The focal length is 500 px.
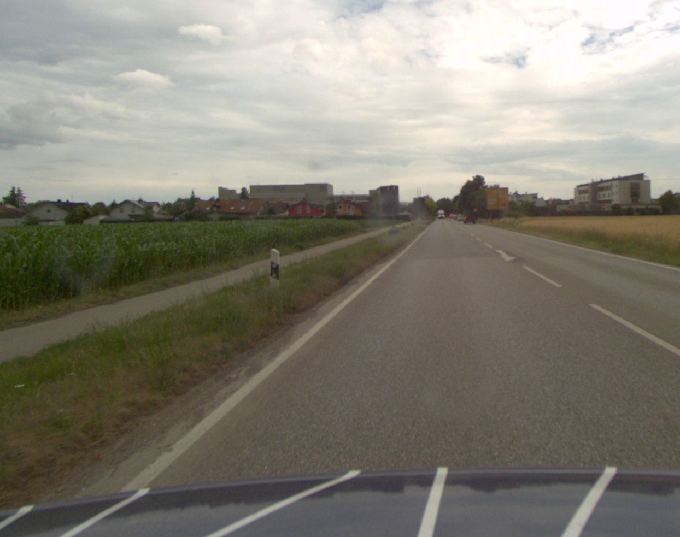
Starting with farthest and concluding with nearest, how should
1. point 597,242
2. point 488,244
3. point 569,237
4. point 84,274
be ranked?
point 569,237, point 488,244, point 597,242, point 84,274

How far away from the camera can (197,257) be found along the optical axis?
1980 centimetres

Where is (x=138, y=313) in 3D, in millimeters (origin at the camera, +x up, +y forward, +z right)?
(-859, 11374, -3882)

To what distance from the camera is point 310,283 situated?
35.3 ft

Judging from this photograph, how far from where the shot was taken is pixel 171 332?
7433 millimetres

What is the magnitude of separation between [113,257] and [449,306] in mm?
10179

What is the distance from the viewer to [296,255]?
25.7 m

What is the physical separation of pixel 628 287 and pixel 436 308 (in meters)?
4.67

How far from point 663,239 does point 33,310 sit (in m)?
19.3

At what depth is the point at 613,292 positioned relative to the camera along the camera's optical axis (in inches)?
370

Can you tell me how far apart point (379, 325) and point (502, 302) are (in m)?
2.71

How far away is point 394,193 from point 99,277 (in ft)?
71.1

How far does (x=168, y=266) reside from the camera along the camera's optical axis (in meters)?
17.8

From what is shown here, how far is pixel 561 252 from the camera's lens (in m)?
19.2

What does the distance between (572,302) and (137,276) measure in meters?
12.4

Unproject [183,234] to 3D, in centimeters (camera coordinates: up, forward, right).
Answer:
(139, 2080, -567)

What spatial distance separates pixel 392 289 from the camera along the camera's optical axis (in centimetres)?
1098

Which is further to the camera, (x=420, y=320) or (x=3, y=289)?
(x=3, y=289)

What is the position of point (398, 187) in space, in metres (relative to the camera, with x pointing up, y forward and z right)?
(5.47, 33.10, 4.16)

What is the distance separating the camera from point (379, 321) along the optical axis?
7991 millimetres

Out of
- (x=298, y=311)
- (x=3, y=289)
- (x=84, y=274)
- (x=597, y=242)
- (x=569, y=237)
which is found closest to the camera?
(x=298, y=311)

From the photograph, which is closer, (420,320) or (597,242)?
(420,320)

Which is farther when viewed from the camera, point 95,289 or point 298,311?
point 95,289
